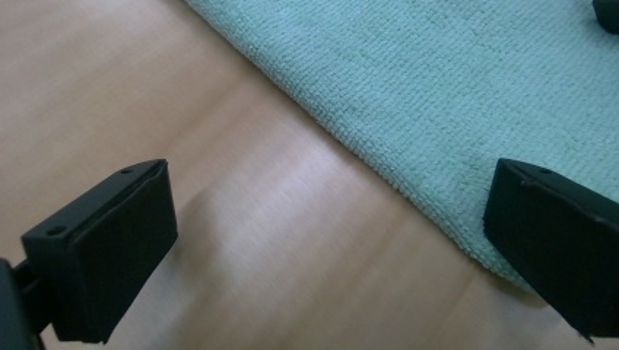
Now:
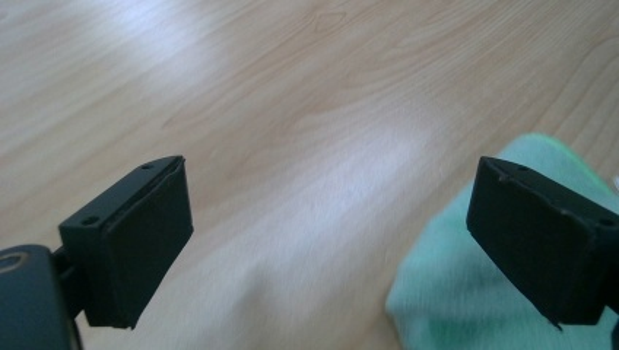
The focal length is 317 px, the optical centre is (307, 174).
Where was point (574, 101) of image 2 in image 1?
out of view
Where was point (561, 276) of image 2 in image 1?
on the gripper
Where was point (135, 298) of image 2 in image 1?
on the gripper
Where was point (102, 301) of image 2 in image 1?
on the gripper
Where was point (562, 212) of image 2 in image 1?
on the gripper
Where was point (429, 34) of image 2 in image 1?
out of view
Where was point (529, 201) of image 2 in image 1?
on the gripper
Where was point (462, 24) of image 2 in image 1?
out of view
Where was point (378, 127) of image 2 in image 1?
out of view
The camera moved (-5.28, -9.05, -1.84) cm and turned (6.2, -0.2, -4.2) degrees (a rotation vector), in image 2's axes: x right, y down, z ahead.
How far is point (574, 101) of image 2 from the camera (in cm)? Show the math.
In image 1: out of view, so can't triangulate
Estimated depth ≈ 19.9 cm
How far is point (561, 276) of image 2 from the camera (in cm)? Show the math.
In image 1: it moves with the camera, so can't triangulate
Estimated depth ≈ 6.6 cm
